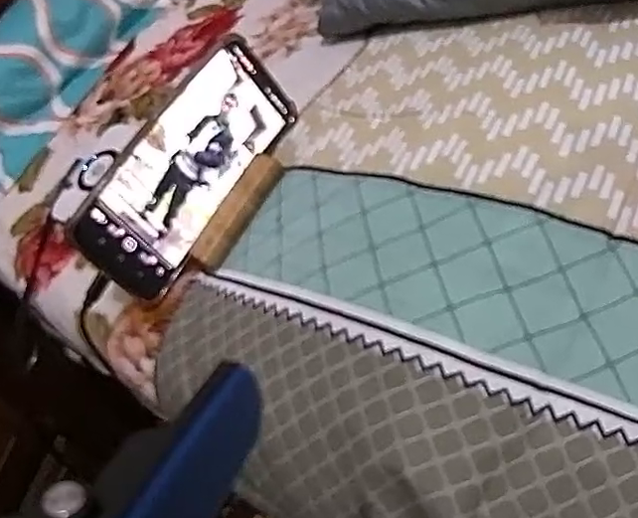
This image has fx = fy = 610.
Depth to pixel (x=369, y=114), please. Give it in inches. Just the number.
14.3
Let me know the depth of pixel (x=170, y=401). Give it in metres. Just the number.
0.331
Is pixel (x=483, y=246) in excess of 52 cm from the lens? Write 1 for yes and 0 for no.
0
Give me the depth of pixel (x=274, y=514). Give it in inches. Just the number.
11.0
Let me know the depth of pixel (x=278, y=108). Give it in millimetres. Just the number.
389
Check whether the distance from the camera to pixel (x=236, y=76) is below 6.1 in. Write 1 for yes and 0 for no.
0
